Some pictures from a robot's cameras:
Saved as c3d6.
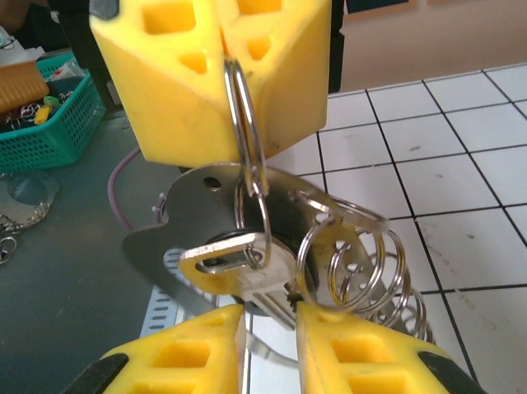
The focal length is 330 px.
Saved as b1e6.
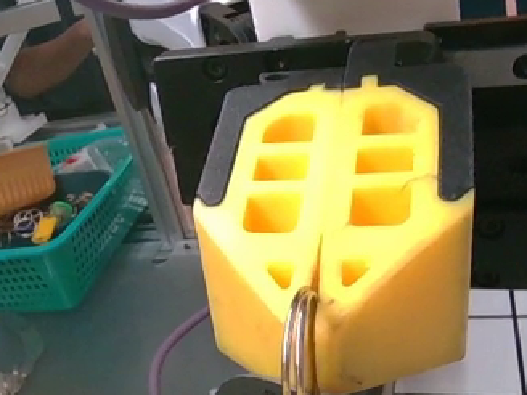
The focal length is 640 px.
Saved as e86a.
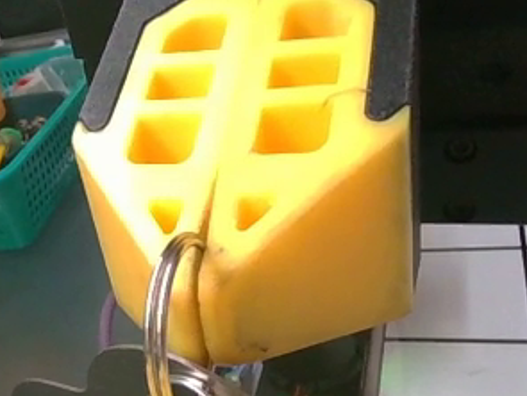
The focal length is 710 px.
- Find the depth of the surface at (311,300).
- Approximately 97 millimetres
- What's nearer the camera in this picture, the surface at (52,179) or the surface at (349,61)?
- The surface at (349,61)
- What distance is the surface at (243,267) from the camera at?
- Approximately 88 millimetres
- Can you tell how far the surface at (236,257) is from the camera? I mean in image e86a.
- Approximately 88 millimetres
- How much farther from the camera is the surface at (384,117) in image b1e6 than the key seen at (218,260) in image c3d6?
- 60 millimetres
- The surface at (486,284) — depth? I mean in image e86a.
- Approximately 544 millimetres
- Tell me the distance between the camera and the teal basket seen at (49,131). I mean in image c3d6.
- Approximately 555 millimetres
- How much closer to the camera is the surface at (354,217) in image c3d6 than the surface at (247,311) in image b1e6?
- 40 millimetres
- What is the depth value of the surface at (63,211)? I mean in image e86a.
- Approximately 763 millimetres
